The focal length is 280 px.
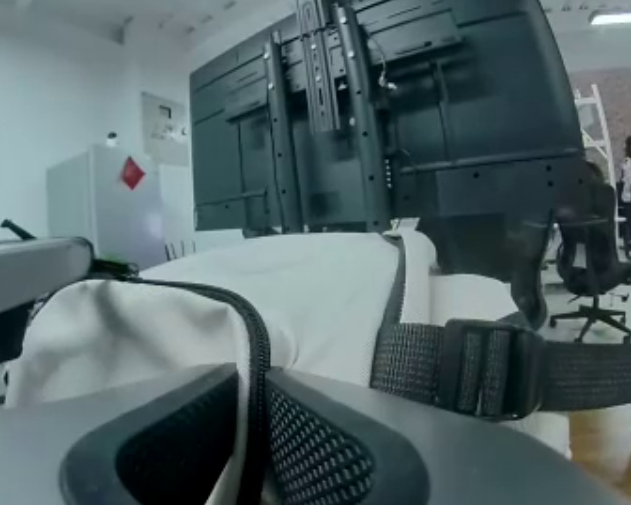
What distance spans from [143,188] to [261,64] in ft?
3.877

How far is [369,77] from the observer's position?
1.919 ft

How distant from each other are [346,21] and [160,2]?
94.33 inches

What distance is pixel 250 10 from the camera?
1.965 metres

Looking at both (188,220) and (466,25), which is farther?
(188,220)

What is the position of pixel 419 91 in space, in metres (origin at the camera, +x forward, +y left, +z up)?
(0.651, -0.278, 0.396)

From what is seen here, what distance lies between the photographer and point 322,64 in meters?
0.655

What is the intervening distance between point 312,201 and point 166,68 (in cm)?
242.1

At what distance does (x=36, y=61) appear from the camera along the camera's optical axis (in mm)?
1148

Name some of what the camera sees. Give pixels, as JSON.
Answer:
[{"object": "dark zipper track", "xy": [243, 305]}, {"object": "webbing strap", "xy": [498, 368]}]

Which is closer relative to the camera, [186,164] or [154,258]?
[154,258]

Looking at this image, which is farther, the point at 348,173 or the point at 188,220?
the point at 188,220

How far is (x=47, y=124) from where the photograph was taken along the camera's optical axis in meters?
1.316

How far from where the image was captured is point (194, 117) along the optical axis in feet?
3.499

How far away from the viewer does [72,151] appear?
1.500m

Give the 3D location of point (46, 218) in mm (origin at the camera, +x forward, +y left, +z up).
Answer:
(1363, 1786, 189)

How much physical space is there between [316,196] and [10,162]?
2014 mm

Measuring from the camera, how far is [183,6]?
180.6 centimetres
